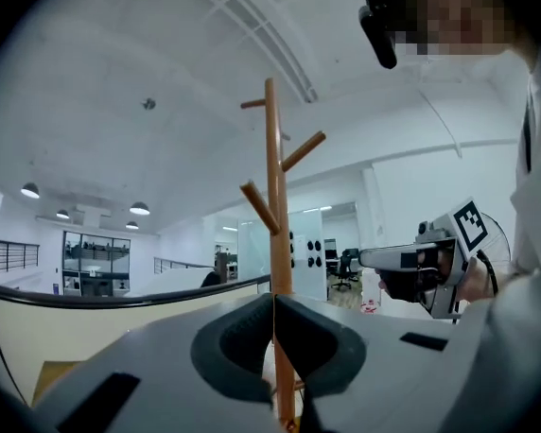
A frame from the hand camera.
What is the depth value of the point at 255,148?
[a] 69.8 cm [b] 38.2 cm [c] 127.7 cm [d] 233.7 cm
[d] 233.7 cm
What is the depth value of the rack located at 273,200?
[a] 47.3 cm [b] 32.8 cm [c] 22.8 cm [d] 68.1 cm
[c] 22.8 cm
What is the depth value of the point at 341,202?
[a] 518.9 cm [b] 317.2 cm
[b] 317.2 cm
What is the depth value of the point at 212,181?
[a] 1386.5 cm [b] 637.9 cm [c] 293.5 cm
[c] 293.5 cm
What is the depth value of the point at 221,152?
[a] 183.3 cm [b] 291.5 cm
[b] 291.5 cm
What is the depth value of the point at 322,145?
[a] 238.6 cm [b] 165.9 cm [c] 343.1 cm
[b] 165.9 cm
